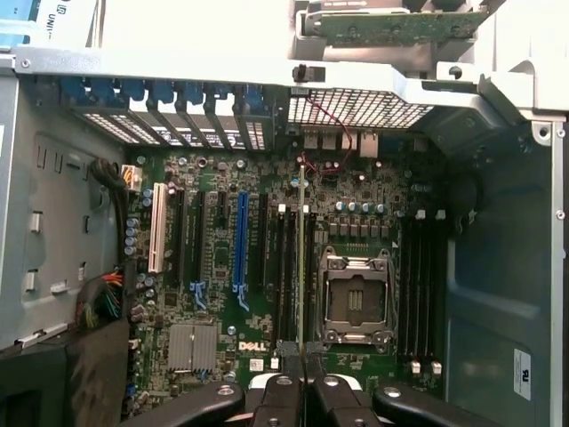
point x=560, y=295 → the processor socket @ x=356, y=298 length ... 17.3 centimetres
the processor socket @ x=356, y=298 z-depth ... 34.8 centimetres
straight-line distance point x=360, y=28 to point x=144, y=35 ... 22.9 centimetres
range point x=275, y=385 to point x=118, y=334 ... 25.5 centimetres
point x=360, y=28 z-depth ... 32.5 centimetres
